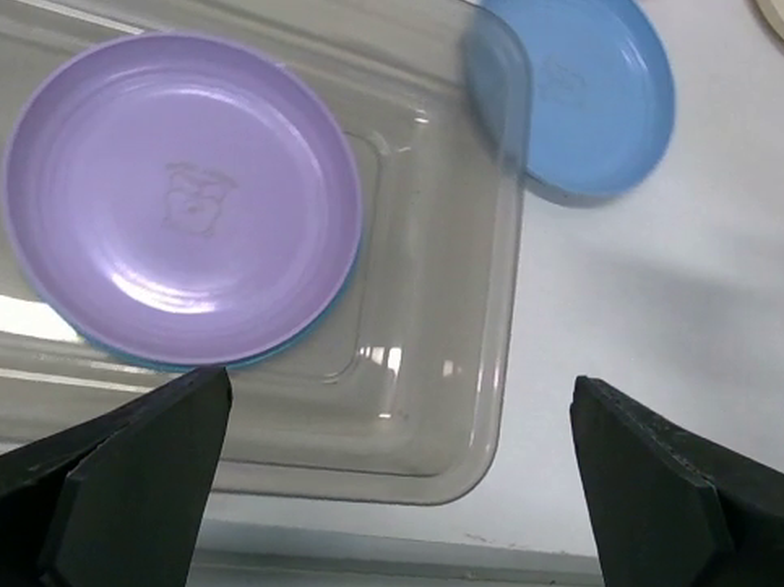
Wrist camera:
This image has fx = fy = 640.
Which side edge of the image, right or left, would the purple plate seen at [182, 195] reach first if pushed sideways along the shortest route out?
left
Which side edge of the image, right or left, would the purple plate seen at [182, 195] reach if pushed sideways along the longest route out?
right
